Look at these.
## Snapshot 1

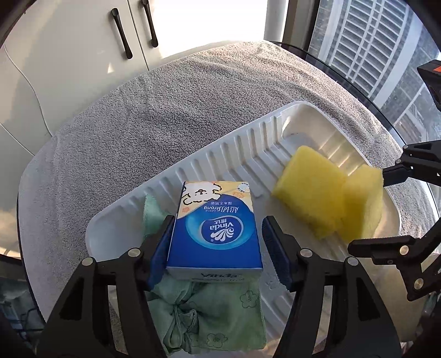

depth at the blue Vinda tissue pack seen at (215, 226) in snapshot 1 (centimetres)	9.9
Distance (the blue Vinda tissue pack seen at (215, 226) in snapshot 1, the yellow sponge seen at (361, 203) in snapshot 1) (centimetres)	11.2
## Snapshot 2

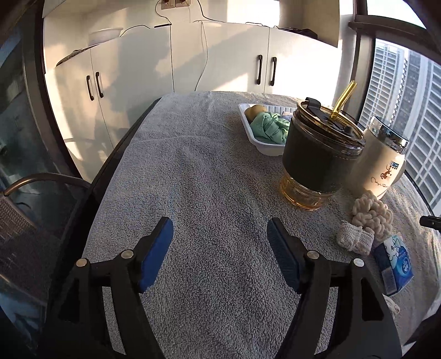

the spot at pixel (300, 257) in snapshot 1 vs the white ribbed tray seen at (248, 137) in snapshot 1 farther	white ribbed tray seen at (248, 137) in snapshot 1
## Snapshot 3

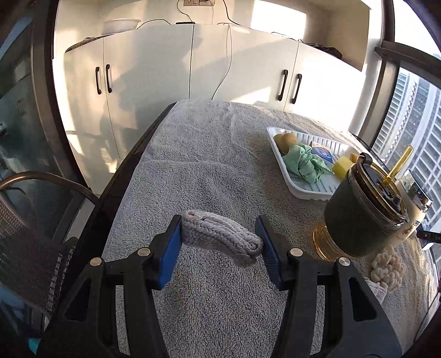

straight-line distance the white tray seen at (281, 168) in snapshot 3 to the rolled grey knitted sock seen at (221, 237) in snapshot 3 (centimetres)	17.0
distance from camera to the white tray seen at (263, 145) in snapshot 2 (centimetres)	23.7
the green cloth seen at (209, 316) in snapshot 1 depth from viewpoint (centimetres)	8.0
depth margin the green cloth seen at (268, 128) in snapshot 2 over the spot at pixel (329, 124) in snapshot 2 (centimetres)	13.2
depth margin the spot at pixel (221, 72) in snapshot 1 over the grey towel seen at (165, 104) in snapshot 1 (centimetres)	3.3
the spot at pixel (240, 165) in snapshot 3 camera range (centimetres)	27.8
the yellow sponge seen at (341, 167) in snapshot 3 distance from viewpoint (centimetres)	27.5
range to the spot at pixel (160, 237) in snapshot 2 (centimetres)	9.2
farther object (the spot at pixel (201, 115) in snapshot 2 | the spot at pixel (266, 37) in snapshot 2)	spot at pixel (266, 37) in snapshot 2
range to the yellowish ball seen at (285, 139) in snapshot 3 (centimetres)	29.3
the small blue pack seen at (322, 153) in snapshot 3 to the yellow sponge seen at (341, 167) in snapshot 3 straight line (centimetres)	5.1
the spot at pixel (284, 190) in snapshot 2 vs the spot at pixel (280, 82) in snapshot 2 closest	spot at pixel (284, 190) in snapshot 2
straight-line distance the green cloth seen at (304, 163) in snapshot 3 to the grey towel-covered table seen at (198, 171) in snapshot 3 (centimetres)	16.6
